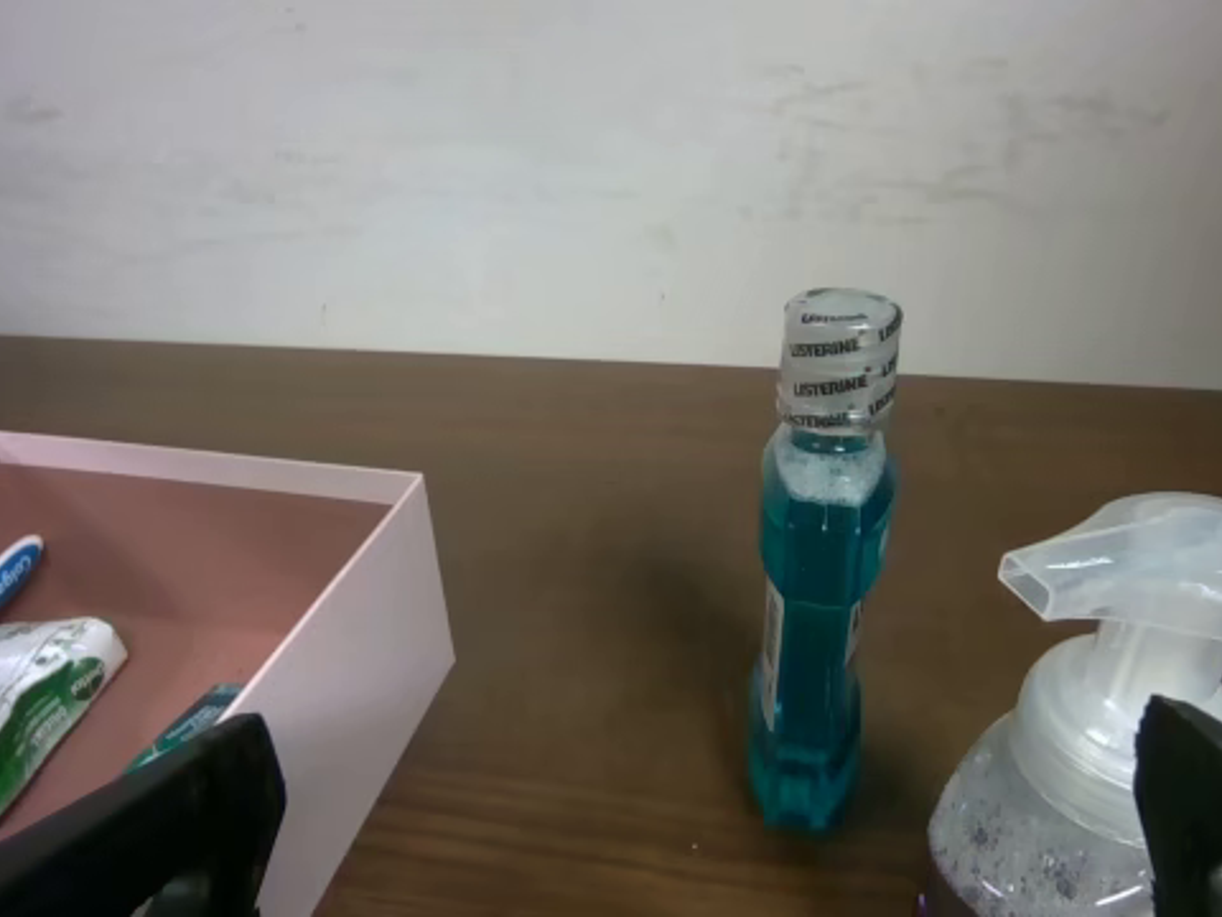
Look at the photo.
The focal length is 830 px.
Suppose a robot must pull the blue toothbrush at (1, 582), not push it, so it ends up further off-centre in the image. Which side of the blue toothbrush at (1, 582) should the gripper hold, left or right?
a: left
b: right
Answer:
a: left
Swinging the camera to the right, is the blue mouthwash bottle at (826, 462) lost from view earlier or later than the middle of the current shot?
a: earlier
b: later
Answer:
b: later
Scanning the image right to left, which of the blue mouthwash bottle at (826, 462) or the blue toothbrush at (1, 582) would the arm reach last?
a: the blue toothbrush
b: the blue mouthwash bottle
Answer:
a: the blue toothbrush
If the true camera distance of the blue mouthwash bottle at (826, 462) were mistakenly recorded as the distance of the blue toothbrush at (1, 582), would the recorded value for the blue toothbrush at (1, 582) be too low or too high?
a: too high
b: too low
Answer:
b: too low
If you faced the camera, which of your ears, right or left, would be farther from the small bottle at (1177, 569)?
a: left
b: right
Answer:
b: right
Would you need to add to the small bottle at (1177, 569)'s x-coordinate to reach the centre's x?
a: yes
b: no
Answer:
b: no
